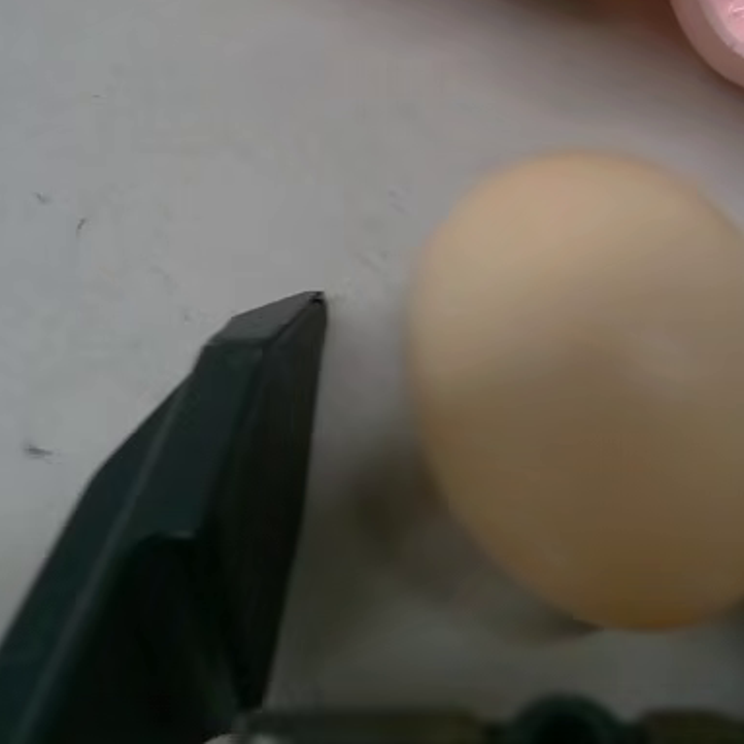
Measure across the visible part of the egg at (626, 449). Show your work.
Real size ≈ 4.4 cm
Edges: (553, 156), (670, 626)
Apparent size = √((670 − 553)² + (626 − 156)²) = 484 px
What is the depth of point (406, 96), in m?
0.119
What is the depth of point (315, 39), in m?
0.126
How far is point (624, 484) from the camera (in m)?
0.061
